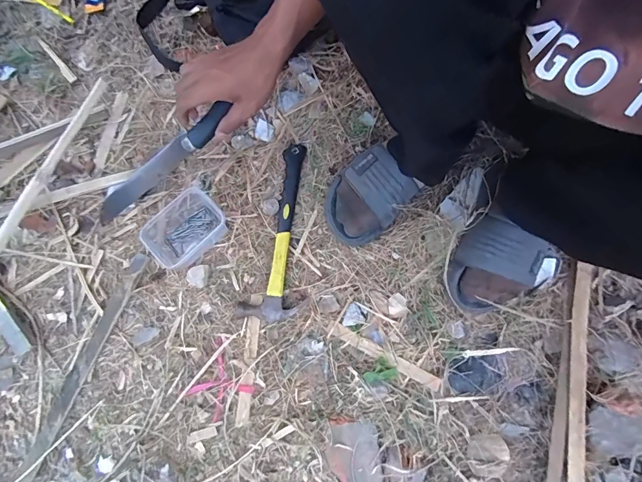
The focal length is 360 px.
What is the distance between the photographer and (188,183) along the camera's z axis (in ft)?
1.835

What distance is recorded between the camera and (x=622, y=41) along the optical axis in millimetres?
202

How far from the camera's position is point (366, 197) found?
525mm

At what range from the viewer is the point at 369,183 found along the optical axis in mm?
517

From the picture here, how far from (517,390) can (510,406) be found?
0.081 feet

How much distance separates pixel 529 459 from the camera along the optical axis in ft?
1.601

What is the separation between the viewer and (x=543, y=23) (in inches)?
7.67

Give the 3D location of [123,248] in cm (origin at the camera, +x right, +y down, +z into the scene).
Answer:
(-28.8, 1.1, 53.2)

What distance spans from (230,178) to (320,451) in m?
0.406

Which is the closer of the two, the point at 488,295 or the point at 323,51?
the point at 488,295

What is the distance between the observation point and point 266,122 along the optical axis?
585 mm

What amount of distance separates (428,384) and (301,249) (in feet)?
0.845

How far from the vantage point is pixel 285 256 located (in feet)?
1.719

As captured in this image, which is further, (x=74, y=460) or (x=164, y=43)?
(x=164, y=43)

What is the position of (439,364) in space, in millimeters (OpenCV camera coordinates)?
(165, 172, 507)

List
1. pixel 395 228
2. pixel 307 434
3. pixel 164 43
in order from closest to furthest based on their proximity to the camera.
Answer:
pixel 307 434 → pixel 395 228 → pixel 164 43

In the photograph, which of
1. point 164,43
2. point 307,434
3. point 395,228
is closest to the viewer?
point 307,434

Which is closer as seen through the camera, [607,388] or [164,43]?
[607,388]

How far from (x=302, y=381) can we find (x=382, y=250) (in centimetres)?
21.7

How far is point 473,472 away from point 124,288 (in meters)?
0.529

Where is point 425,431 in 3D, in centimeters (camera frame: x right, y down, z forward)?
(14.0, 25.5, 48.8)

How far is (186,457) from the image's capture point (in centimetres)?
48.1

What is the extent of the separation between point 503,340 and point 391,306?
0.543 ft
